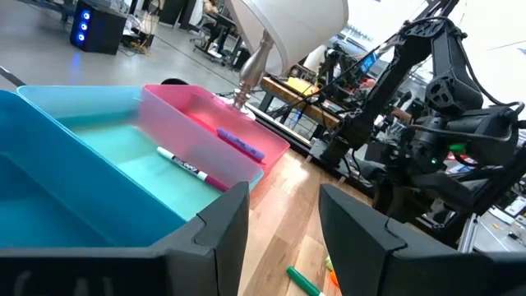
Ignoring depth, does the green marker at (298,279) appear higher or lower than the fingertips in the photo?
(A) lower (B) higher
A
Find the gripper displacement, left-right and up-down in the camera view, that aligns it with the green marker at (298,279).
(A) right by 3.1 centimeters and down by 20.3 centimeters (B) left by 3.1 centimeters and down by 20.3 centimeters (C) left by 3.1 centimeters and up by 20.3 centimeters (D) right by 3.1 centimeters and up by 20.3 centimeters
A
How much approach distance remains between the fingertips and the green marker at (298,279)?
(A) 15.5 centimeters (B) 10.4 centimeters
A
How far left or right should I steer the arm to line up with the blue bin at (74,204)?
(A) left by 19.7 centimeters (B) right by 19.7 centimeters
A
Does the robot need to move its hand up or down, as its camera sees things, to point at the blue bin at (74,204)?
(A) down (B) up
A
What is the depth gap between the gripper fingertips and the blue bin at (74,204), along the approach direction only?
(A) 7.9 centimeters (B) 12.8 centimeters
B
